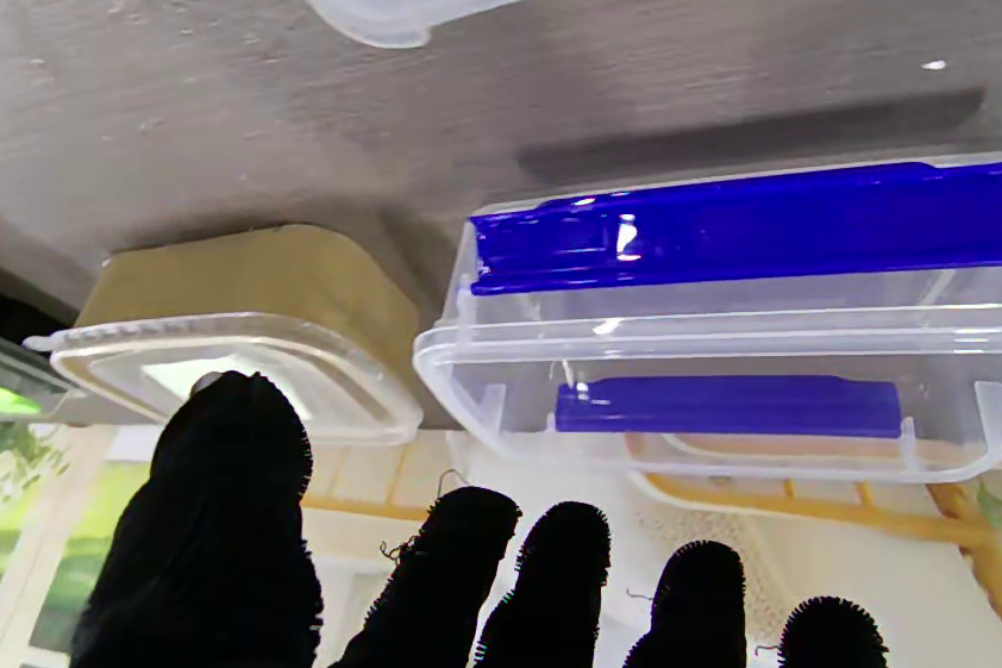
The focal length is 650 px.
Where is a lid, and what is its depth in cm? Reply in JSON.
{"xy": [211, 347], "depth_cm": 26.2}
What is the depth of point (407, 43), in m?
0.177
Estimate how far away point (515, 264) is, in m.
0.206
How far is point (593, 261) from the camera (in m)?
0.197
